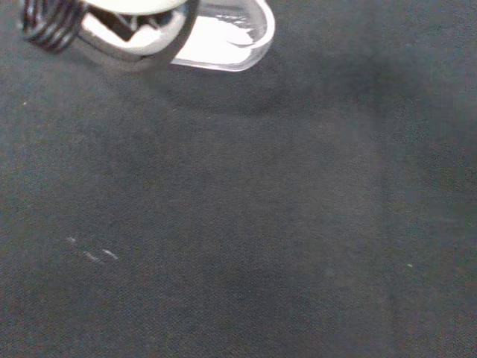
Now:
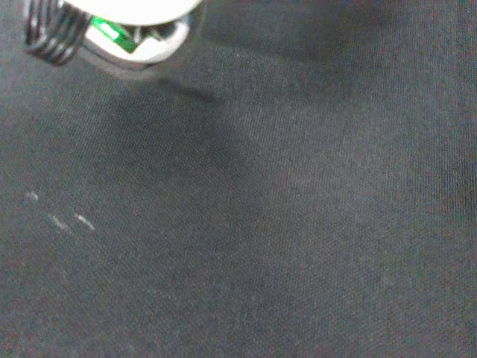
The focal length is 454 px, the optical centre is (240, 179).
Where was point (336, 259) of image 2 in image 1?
[293, 259]
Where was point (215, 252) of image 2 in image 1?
[205, 264]
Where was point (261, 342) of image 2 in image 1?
[243, 324]
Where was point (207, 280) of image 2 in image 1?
[201, 284]
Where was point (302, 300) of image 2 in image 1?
[271, 291]
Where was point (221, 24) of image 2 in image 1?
[194, 92]
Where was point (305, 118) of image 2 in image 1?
[263, 157]
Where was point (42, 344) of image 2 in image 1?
[91, 342]
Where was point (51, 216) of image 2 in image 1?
[86, 252]
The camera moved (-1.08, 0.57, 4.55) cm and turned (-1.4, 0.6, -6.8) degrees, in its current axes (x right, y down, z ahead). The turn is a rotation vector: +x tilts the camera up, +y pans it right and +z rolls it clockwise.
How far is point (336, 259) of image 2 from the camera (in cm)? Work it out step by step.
Match in image 1: (293, 259)
Lens distortion: small
Corrected for the turn = (293, 259) rotated by (1.4, -0.6, 6.8) degrees = (279, 253)
Shift in x = 279 - 336 = -57 px
Pixels from centre = 279 - 240 = 39 px
Depth = (focal length * move right - pixels from centre * move ahead) / shift = (454 * (-1.08) - 39 * 4.55) / (-57) = (-490.32 - 177.45) / (-57) = -667.77 / (-57) = 11.7 cm
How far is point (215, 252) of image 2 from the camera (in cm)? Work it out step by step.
Match in image 1: (205, 264)
Lens distortion: small
Corrected for the turn = (205, 264) rotated by (1.4, -0.6, 6.8) degrees = (191, 248)
Shift in x = 191 - 215 = -24 px
Pixels from centre = 191 - 240 = -49 px
Depth = (focal length * move right - pixels from centre * move ahead) / shift = (454 * (-1.08) - (-49) * 4.55) / (-24) = (-490.32 - (-222.95)) / (-24) = -267.37 / (-24) = 11.1 cm
